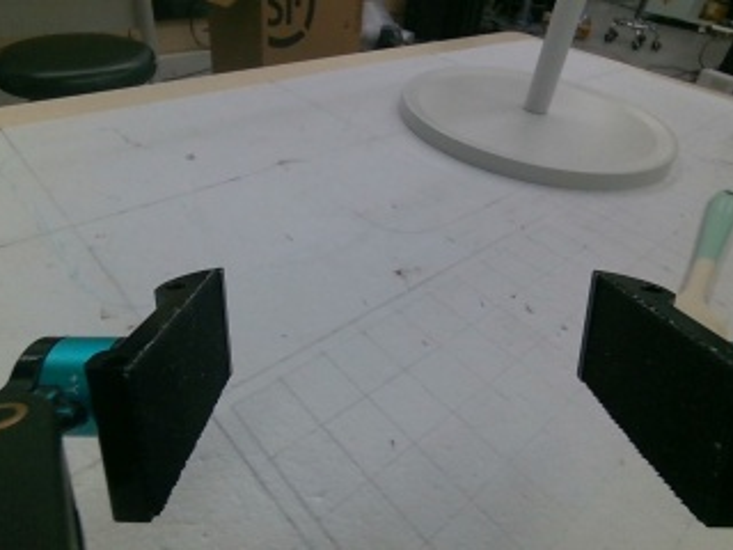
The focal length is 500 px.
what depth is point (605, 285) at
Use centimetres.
9.7
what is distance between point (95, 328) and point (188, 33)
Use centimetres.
264.0
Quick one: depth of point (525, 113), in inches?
15.1
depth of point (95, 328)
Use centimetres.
18.4
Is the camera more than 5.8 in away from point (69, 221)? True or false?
True
